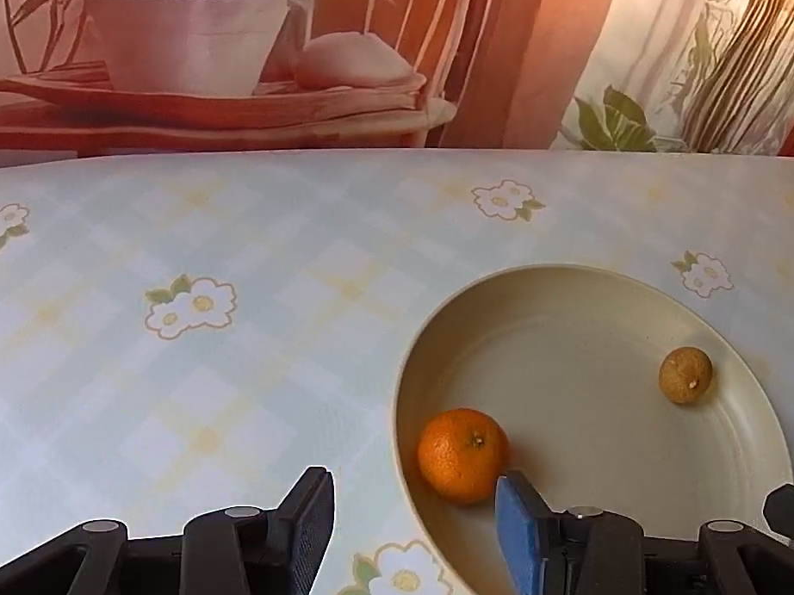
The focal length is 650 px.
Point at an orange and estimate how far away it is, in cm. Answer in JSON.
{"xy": [464, 449], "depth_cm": 24.1}
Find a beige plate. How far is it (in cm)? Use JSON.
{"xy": [560, 352], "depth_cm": 31.5}
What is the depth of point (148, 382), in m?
0.271
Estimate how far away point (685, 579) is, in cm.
9.1
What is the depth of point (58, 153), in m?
0.445
